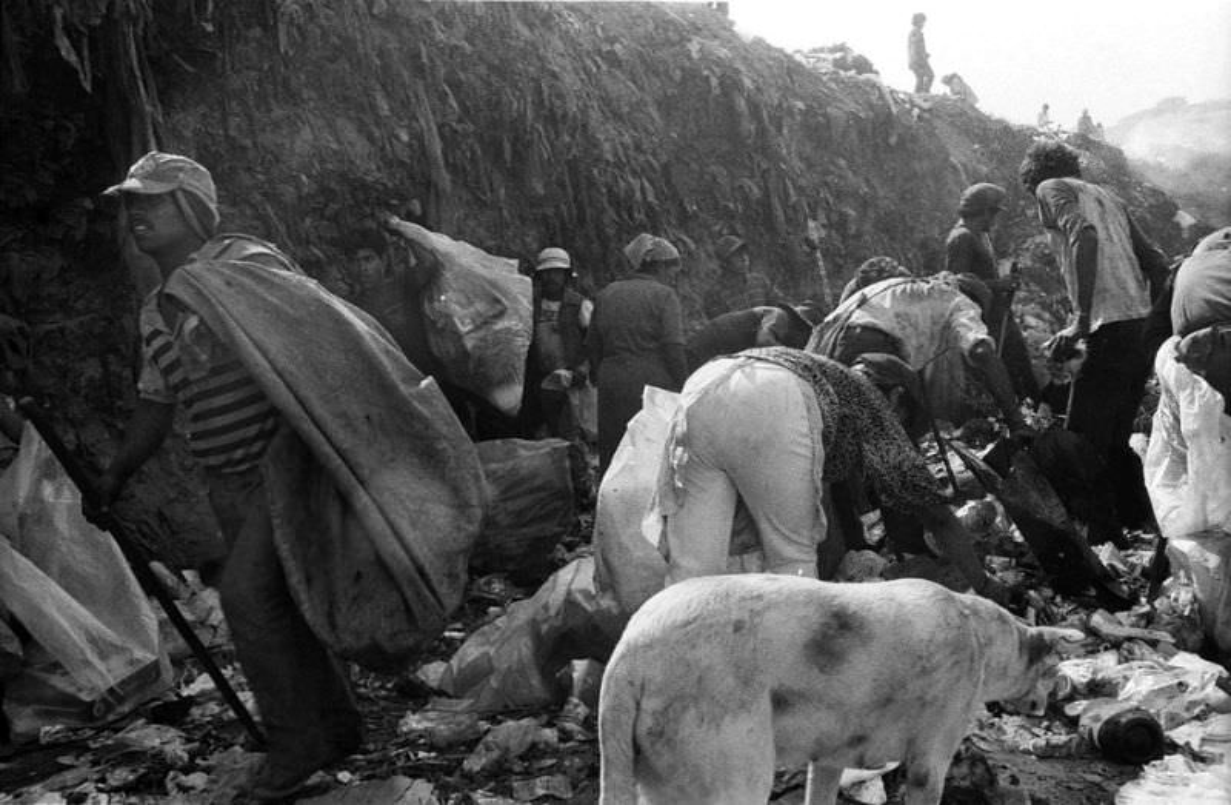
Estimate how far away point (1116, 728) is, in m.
2.896
